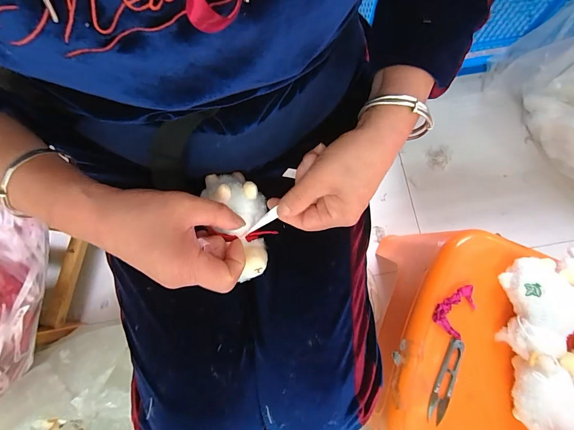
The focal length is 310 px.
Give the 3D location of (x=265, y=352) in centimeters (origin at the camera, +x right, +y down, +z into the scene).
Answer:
(-2.0, 12.9, 29.8)

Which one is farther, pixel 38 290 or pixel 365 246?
pixel 38 290

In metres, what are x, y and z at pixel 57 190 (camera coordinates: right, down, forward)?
(-0.175, -0.019, 0.245)

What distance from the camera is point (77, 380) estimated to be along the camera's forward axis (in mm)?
523

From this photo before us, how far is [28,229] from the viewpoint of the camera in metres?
0.489

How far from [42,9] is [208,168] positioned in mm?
186

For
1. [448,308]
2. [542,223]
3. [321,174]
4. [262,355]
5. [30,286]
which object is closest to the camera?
[321,174]

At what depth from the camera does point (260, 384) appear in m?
0.294

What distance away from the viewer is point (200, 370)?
282 mm

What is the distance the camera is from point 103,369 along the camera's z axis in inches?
20.14

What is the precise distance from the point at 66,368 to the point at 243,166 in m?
0.498

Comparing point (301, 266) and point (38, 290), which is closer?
point (301, 266)

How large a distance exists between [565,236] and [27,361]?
3.802ft

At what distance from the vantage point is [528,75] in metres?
0.728

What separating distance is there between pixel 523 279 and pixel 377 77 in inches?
12.01

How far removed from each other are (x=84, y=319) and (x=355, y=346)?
68.8cm

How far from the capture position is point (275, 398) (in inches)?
11.09

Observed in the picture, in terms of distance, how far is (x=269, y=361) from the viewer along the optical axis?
29.2cm

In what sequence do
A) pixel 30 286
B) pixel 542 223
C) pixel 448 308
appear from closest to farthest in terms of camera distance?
pixel 448 308, pixel 30 286, pixel 542 223

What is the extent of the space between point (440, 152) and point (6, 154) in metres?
0.816

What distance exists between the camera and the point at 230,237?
309 millimetres

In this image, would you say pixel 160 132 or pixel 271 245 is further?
pixel 271 245

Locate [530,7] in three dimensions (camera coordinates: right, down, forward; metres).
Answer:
(0.549, -0.467, 0.671)
